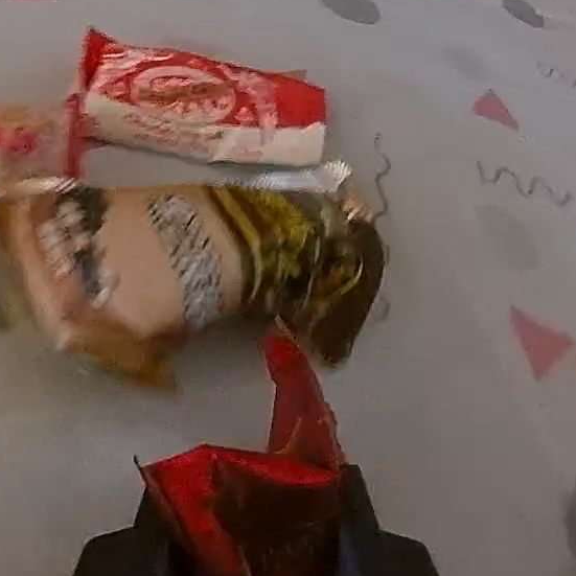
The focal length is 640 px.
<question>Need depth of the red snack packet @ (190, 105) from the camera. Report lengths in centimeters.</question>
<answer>20.6 centimeters, roughly.</answer>
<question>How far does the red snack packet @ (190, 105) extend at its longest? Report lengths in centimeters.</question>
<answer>Maybe 8.8 centimeters.</answer>
